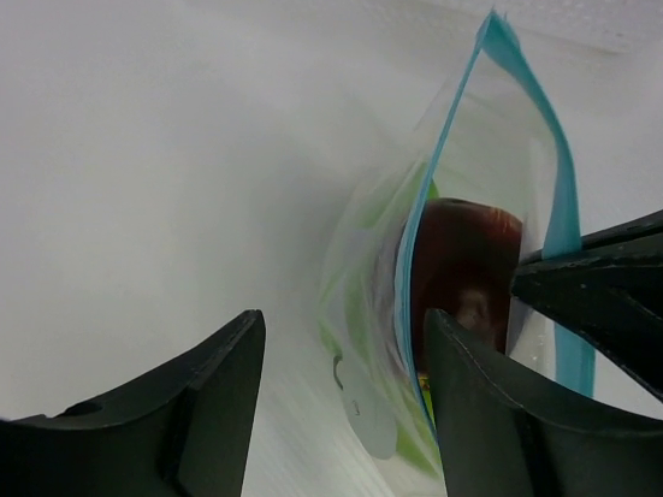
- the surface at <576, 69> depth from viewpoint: 34.6 centimetres
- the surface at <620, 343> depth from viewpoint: 13.8 centimetres
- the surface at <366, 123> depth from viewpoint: 33.3 centimetres
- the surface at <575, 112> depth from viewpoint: 34.0 centimetres
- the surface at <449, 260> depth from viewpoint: 18.0 centimetres
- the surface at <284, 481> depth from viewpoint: 29.1 centimetres
